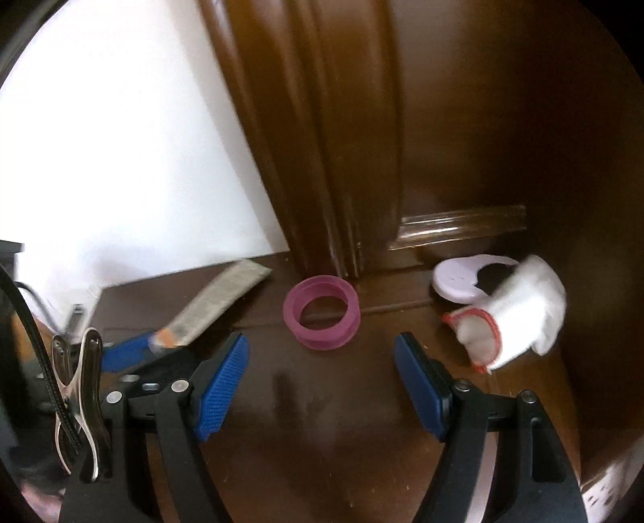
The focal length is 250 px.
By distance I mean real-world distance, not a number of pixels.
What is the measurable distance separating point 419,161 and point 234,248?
0.549 ft

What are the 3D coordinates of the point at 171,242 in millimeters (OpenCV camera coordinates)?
(-142, -18, 204)

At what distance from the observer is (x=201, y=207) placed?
0.176 meters

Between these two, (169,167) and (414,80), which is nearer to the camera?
(414,80)

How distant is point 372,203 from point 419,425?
0.441 feet

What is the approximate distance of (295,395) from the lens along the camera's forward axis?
139mm

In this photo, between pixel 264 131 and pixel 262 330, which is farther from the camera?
pixel 262 330

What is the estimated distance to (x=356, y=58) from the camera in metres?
0.077

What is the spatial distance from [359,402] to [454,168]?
15.4 centimetres

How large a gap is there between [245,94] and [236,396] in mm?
176

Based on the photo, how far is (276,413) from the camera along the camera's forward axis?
132 mm

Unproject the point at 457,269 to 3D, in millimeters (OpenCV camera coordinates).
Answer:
(99, 6, 162)

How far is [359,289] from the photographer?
18.2 cm

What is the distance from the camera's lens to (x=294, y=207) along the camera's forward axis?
5.44 inches

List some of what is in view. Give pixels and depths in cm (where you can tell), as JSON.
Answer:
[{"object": "red cuff", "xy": [519, 314], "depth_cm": 10.9}, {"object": "tube", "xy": [219, 300], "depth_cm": 17.7}, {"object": "pink ring", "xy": [321, 310]}, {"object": "wooden headboard", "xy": [484, 120], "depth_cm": 10.4}]

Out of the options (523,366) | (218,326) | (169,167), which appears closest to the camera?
(523,366)

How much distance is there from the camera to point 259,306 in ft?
0.618

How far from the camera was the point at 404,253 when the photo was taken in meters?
0.172
